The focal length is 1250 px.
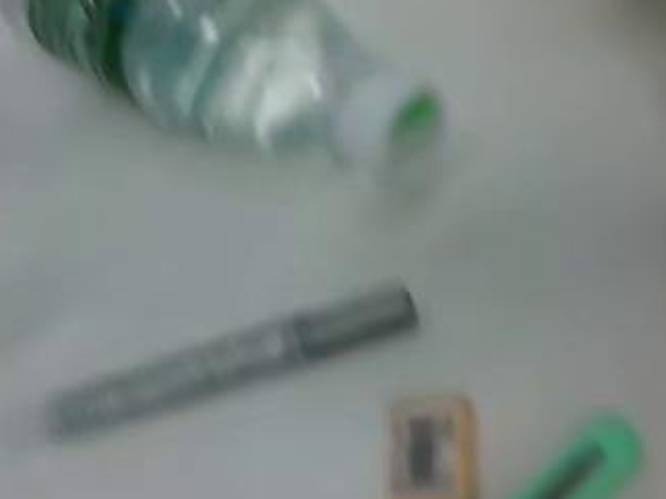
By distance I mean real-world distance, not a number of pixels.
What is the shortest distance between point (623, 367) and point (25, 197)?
0.724 ft

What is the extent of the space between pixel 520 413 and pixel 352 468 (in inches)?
1.87

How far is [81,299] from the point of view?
0.41m

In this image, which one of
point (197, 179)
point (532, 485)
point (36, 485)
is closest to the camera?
point (532, 485)

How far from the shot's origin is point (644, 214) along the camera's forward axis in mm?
356

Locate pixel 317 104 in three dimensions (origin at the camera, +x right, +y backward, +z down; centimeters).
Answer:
(-0.5, -36.9, -4.3)

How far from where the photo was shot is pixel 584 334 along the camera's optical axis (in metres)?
0.34

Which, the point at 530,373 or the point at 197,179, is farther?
the point at 197,179

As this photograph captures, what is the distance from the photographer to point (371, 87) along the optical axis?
358mm

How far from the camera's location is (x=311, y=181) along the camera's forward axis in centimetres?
40.3

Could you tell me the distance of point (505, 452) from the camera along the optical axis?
1.074ft

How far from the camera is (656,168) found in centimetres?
36.3

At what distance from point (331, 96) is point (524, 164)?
0.206 ft

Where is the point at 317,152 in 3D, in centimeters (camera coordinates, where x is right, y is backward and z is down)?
(-0.5, -40.6, -3.2)

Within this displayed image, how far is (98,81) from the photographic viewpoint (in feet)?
1.53

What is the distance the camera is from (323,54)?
1.219 ft

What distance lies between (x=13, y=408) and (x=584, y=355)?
17.5 centimetres

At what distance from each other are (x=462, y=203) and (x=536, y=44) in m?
0.07

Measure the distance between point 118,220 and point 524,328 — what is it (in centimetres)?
14.8

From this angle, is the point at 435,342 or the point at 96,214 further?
the point at 96,214

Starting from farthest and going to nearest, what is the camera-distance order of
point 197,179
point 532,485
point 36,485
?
point 197,179 → point 36,485 → point 532,485

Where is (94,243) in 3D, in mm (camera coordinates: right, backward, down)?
(-80, -418, -2)
